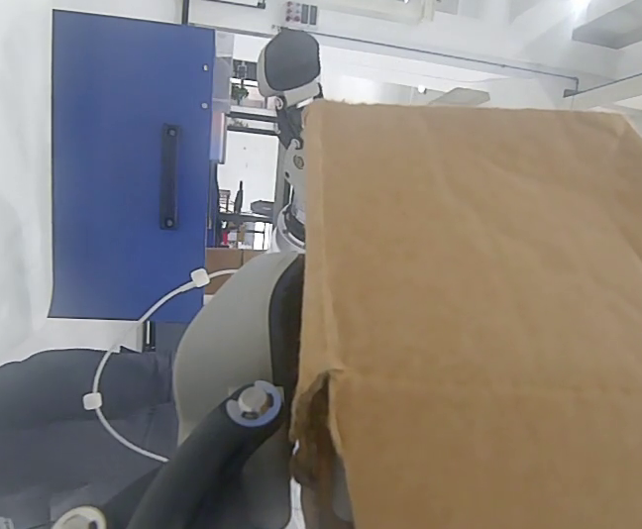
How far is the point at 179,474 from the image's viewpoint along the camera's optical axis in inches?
2.90

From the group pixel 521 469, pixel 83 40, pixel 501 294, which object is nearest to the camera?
pixel 521 469

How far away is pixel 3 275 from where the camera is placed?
0.439 meters

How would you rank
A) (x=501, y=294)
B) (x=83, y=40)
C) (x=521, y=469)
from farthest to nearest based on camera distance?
(x=83, y=40) > (x=501, y=294) > (x=521, y=469)

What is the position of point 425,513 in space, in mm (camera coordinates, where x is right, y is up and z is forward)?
(14, -34, 62)

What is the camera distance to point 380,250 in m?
0.092

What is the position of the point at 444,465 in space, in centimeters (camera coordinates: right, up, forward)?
(1.8, -2.8, 6.6)

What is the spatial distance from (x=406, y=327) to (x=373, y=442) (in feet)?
0.069

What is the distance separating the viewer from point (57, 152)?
598 millimetres

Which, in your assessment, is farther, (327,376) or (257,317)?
(257,317)

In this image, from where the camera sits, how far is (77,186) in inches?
23.92

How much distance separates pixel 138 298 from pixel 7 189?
249mm

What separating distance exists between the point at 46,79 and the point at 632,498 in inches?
24.92

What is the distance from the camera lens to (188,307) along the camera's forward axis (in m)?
0.691

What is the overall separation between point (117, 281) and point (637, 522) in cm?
66.8

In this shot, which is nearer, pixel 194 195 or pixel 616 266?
pixel 616 266

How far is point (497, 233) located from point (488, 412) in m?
0.040

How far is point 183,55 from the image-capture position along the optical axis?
0.641m

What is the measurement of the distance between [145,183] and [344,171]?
23.22 inches

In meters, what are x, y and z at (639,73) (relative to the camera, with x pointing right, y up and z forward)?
(3.603, 2.160, 5.425)

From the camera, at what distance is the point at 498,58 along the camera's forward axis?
639.9cm

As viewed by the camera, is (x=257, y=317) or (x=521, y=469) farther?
(x=257, y=317)

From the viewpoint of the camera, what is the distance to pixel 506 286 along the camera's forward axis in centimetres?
8.8
